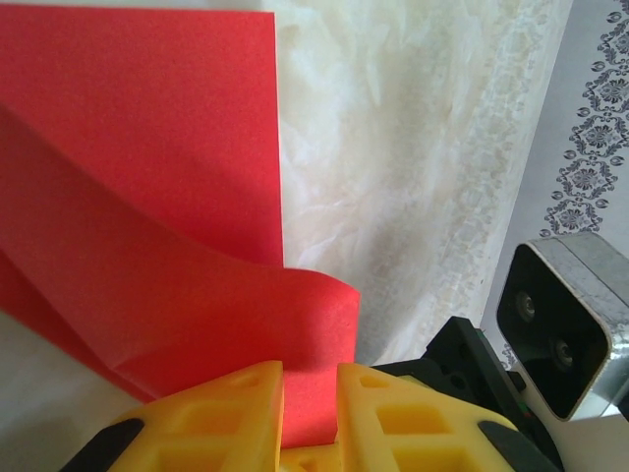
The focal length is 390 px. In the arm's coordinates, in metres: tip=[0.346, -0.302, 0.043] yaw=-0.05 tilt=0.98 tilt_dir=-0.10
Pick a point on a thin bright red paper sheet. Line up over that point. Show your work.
Thin bright red paper sheet: at (141, 161)
Spot straight below the gripper: (308, 379)
Error right in the image: about -0.016 m
Error up in the image: about 0.053 m
Image right, in the arm's axes = (cos(yaw), sin(yaw)) = (cos(-0.05), sin(-0.05)) = (0.999, -0.050)
Image up, in the arm's axes = (-sin(yaw), cos(yaw)) = (0.050, 0.999)
Move = error right * image right + error up * image up = -0.016 * (0.999, -0.050) + 0.053 * (0.050, 0.999) = (-0.013, 0.054) m
Target = tip + move = (0.346, -0.302) + (-0.013, 0.054) = (0.333, -0.248) m
Distance to move = sqrt((-0.013)^2 + 0.054^2) = 0.056 m
Already lined up (within 0.02 m)? 0.056 >= 0.02, so no
